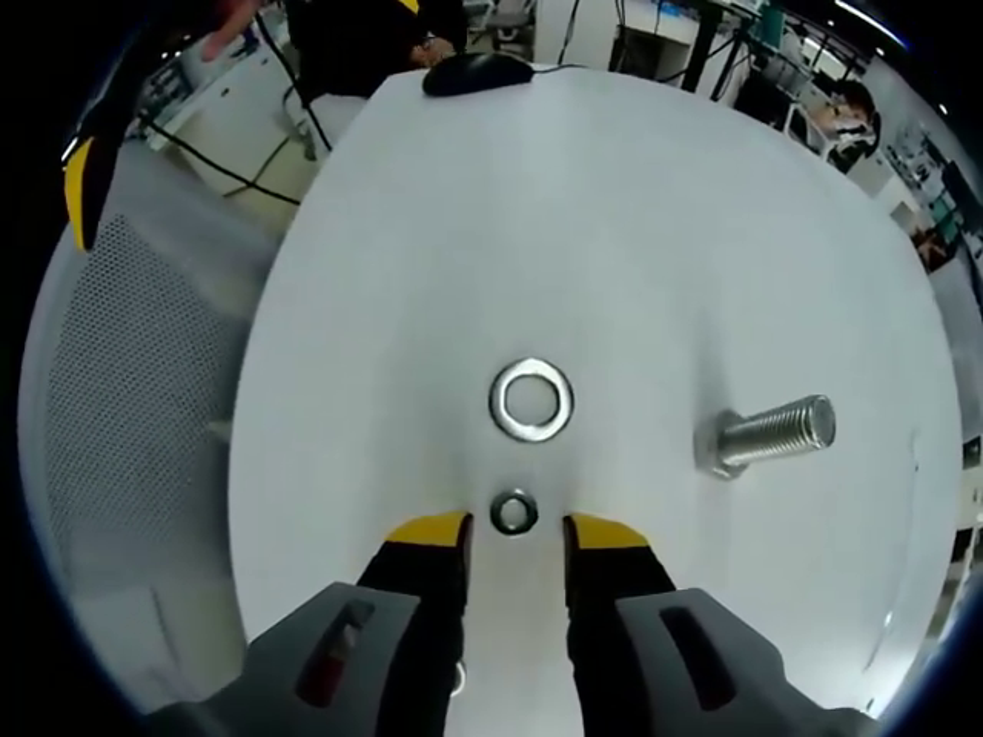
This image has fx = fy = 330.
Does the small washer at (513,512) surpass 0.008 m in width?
yep
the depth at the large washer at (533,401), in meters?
0.135 m.
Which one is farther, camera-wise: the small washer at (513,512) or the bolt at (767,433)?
The small washer, it's more distant.
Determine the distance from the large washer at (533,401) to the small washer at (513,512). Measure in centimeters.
approx 4.6 cm
